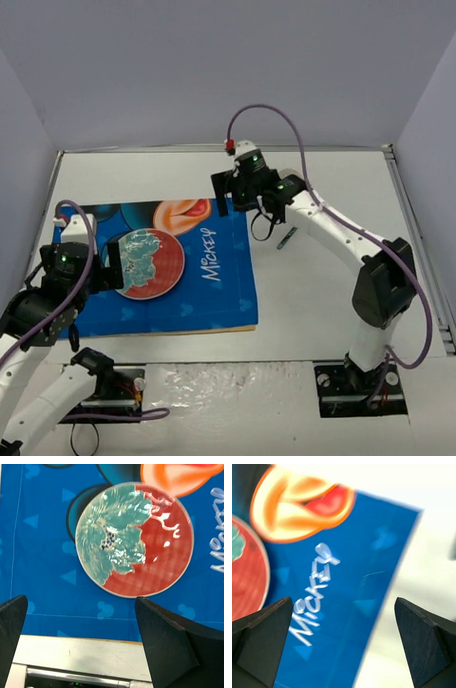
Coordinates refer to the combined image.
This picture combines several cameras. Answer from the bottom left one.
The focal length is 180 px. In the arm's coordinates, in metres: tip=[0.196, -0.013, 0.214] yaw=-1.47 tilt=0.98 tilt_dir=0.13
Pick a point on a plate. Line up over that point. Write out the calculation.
Plate: at (134, 541)
Where the gripper would land: (90, 597)
Error right in the image ≈ 0.084 m
Error up in the image ≈ 0.109 m
Image right, in the arm's axes = (cos(yaw), sin(yaw)) = (cos(-1.47), sin(-1.47)) = (0.101, -0.995)
Image up, in the arm's axes = (-sin(yaw), cos(yaw)) = (0.995, 0.101)
Move = error right · image right + error up · image up = 0.084 · (0.101, -0.995) + 0.109 · (0.995, 0.101) = (0.117, -0.073) m
New position = tip + move = (0.196, -0.013) + (0.117, -0.073) = (0.313, -0.086) m
Distance to move = √(0.117² + (-0.073)²) = 0.138 m
Lined up before moving (within 0.02 m)? 0.138 ≥ 0.02, so no
